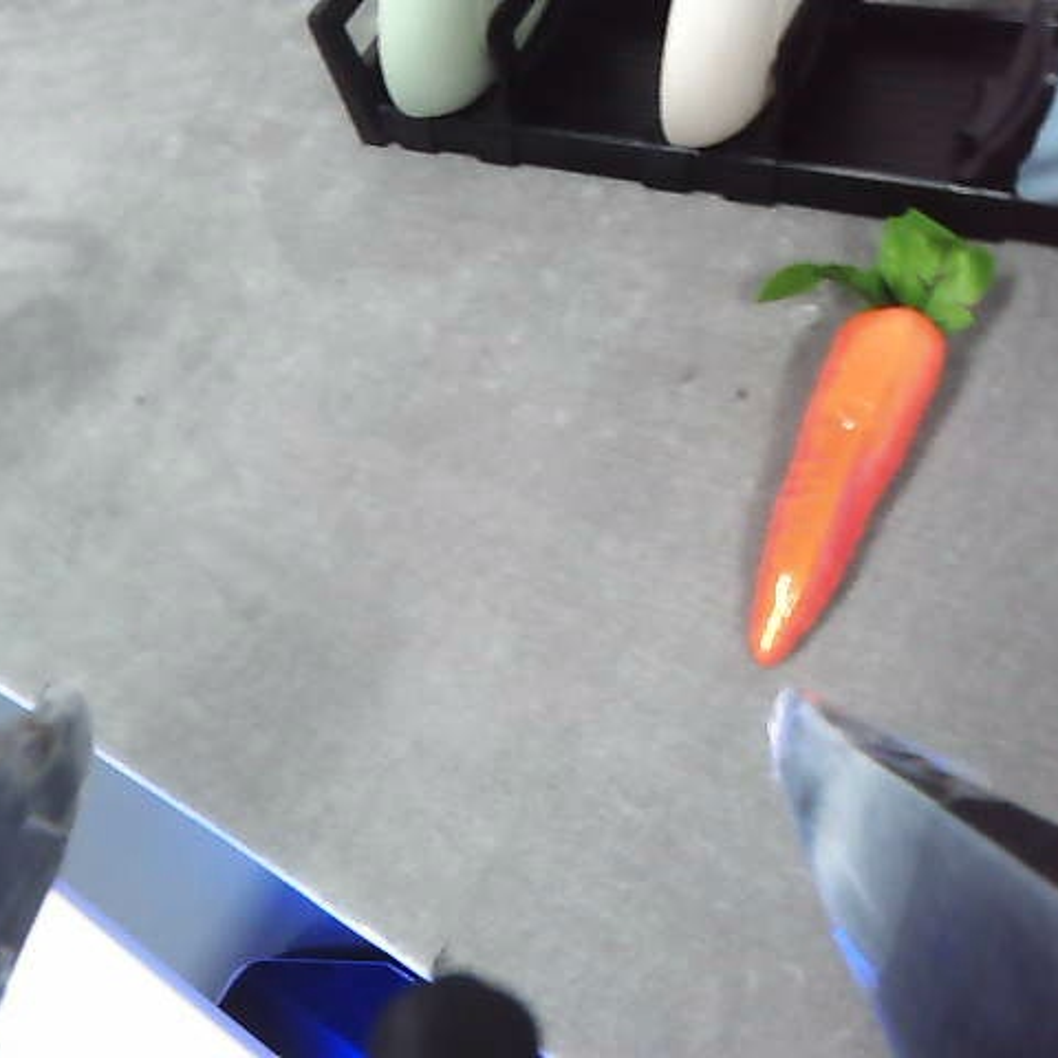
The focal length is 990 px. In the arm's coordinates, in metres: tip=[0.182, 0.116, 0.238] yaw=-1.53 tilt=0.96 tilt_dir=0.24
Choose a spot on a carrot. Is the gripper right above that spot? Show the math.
Carrot: pixel (880, 373)
Spot straight below the gripper: (619, 977)
Offset right in the picture ≈ 0.115 m
Offset up in the picture ≈ 0.191 m
Picture right, in the arm's axes = (cos(yaw), sin(yaw)) = (cos(-1.53), sin(-1.53)) = (0.041, -0.999)
Picture up, in the arm's axes = (-sin(yaw), cos(yaw)) = (0.999, 0.041)
Move = offset right * picture right + offset up * picture up = 0.115 * (0.041, -0.999) + 0.191 * (0.999, 0.041) = (0.196, -0.107) m
Target = tip + move = (0.182, 0.116) + (0.196, -0.107) = (0.378, 0.009) m
Distance to move = sqrt(0.196^2 + (-0.107)^2) = 0.223 m
Lined up (within 0.02 m)? 0.223 >= 0.02, so no
